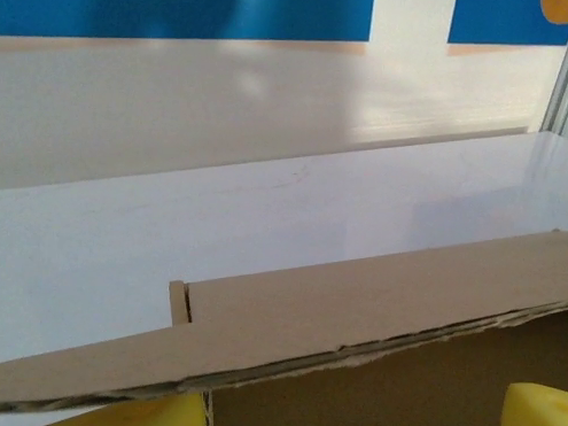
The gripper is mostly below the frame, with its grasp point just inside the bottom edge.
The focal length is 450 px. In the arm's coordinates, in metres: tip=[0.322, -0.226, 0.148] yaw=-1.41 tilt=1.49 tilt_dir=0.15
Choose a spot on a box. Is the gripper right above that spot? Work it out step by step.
Box: pixel (353, 378)
Spot straight below the gripper: below the image
Error right in the image ~ 0.017 m
Error up in the image ~ 0.130 m
Image right, in the arm's axes = (cos(yaw), sin(yaw)) = (cos(-1.41), sin(-1.41)) = (0.160, -0.987)
Image up, in the arm's axes = (-sin(yaw), cos(yaw)) = (0.987, 0.160)
Move = error right * image right + error up * image up = 0.017 * (0.160, -0.987) + 0.130 * (0.987, 0.160) = (0.131, 0.004) m
Goal = tip + move = (0.322, -0.226) + (0.131, 0.004) = (0.453, -0.222) m
Length of the move = sqrt(0.131**2 + 0.004**2) = 0.131 m
Lined up (within 0.02 m)? 0.131 >= 0.02, so no
